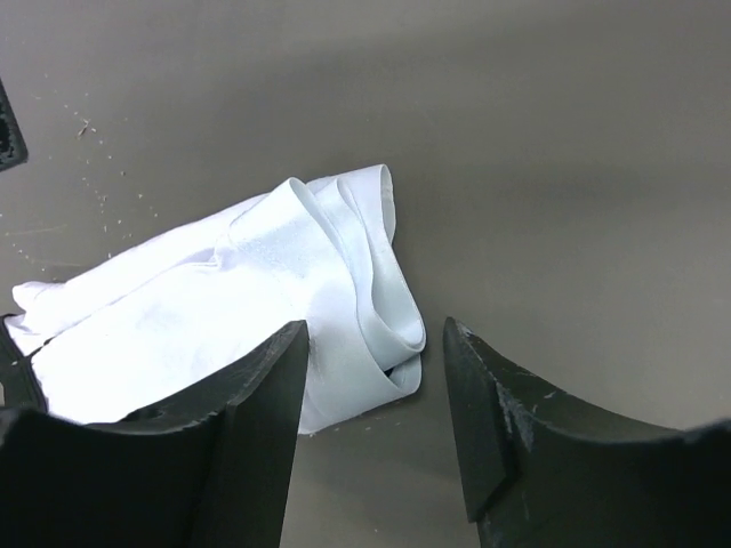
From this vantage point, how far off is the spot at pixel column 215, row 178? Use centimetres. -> Approximately 20.7 cm.
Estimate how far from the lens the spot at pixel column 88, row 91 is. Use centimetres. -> Roughly 25.7 cm from the viewpoint.
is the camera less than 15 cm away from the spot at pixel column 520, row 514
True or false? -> true
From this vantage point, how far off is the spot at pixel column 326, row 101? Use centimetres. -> Roughly 18.5 cm.
